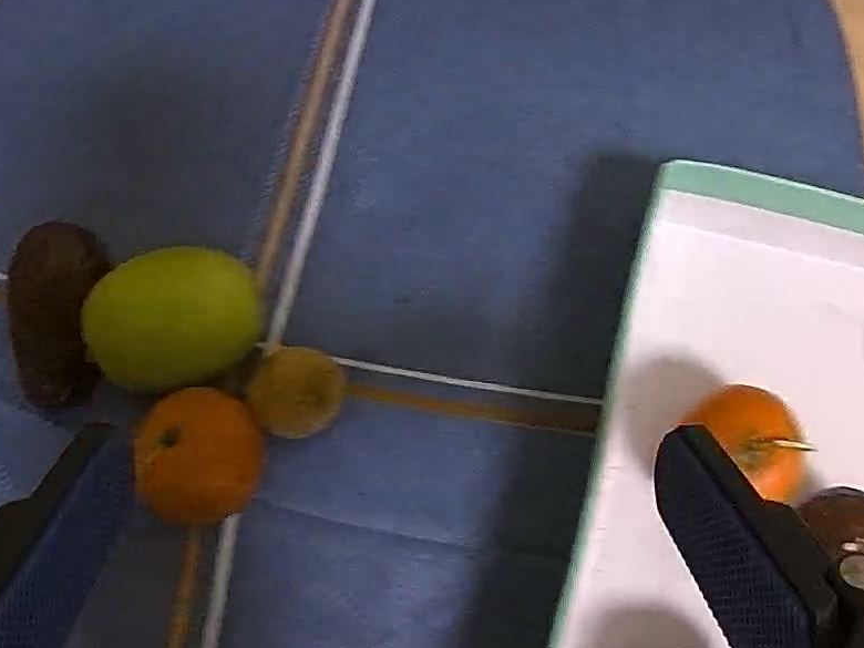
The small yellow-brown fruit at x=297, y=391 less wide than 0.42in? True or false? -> false
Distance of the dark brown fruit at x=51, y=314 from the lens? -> approximately 7.1in
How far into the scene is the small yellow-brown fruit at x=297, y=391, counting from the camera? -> approximately 6.7in
